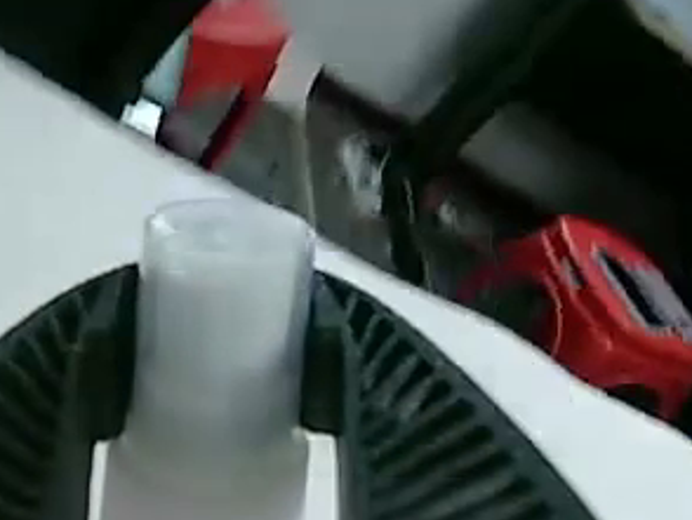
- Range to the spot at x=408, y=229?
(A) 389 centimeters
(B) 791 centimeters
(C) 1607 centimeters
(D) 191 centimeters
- (D)
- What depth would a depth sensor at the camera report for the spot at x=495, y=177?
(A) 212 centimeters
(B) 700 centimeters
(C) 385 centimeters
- (A)
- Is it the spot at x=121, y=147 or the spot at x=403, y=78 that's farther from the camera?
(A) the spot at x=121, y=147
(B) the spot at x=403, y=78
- (B)
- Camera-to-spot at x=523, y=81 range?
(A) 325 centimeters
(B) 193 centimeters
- (B)
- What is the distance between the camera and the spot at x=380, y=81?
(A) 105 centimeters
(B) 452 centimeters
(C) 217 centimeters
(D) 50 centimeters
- (C)
